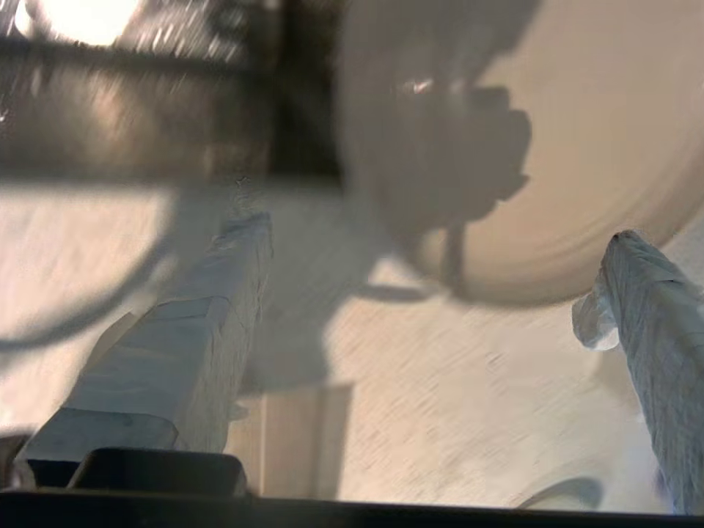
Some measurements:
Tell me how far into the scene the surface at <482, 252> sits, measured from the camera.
21.4 cm
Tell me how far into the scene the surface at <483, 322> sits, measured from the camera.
24.9 cm
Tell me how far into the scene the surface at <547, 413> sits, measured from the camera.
30.3 cm
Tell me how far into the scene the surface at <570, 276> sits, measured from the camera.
21.7 cm
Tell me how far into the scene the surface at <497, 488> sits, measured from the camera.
32.8 cm
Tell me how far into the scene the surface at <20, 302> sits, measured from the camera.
18.9 cm
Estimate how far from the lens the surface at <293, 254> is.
20.5 cm
